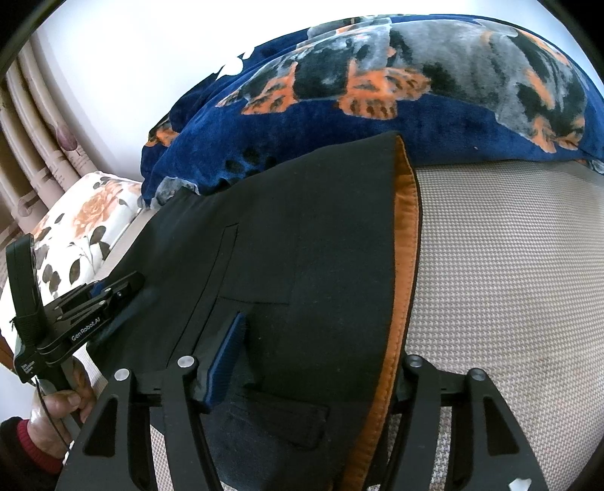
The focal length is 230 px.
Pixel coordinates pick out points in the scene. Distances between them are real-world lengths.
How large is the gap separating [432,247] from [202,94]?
1.208 ft

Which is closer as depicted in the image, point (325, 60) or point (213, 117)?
point (325, 60)

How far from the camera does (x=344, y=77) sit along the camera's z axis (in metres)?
0.143

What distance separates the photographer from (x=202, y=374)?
0.229 ft

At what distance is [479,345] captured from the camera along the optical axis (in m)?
0.087

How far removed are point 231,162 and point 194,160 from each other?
6.0cm

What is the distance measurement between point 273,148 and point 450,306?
19.1 cm

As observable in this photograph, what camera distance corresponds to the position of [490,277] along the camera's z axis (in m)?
0.103

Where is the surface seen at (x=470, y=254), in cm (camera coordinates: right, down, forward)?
(10.9, 0.0, 11.7)

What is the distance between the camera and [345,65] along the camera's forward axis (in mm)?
140

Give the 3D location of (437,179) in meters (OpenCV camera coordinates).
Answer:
(0.116, -0.063, 0.161)

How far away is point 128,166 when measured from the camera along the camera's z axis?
0.542 metres

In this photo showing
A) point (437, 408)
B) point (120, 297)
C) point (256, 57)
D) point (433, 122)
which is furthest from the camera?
point (256, 57)

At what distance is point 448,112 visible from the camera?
0.119 metres

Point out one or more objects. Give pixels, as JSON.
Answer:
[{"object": "orange-lined waistband", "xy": [404, 264]}]

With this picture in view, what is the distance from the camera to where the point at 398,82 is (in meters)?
0.124

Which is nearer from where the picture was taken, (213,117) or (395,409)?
(395,409)

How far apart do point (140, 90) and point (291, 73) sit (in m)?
0.450
